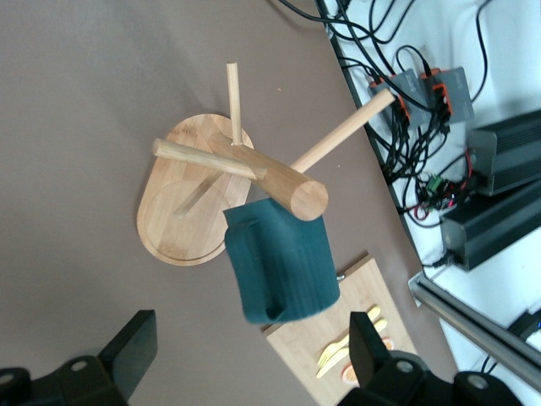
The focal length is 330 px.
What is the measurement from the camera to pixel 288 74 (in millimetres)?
454

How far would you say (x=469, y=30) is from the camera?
547 millimetres

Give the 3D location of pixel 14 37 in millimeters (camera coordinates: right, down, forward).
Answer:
(-269, -176, 339)

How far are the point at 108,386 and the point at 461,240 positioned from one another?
68.1 cm

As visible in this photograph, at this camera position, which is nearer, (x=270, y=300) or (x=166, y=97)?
(x=270, y=300)

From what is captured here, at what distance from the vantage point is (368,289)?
2.009 feet

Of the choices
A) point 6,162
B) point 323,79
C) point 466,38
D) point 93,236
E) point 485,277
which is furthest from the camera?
point 485,277

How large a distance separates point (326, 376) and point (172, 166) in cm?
50.9

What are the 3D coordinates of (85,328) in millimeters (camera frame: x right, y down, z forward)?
(-265, 173, 460)

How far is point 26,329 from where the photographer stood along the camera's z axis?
431mm

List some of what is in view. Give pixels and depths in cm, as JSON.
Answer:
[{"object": "cup", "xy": [283, 266], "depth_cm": 24.2}]

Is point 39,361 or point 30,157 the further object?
point 39,361

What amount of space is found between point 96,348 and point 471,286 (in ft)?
2.58

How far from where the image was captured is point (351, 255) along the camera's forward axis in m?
0.59

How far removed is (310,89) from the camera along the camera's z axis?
18.59 inches

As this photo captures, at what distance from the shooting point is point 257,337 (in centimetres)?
57.4

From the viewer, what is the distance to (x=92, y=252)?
0.43m

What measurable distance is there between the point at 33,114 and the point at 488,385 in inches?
17.89
